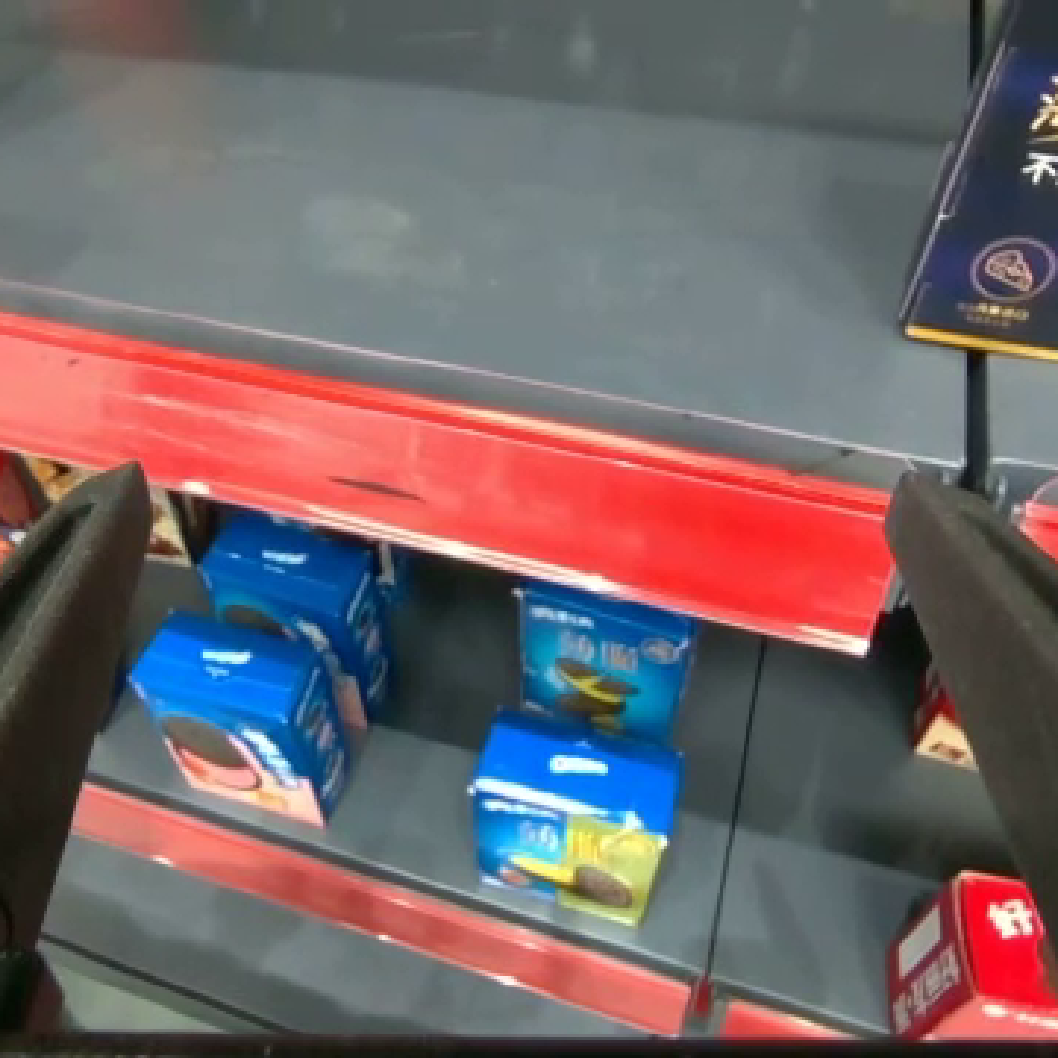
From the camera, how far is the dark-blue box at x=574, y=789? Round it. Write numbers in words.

Fifty centimetres.

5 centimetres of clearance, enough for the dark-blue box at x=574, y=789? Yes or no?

No.

